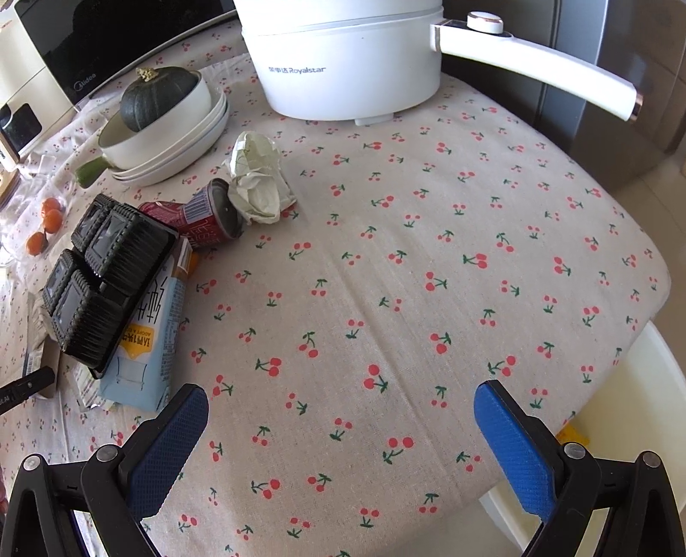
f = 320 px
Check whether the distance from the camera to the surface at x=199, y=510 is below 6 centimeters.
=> No.
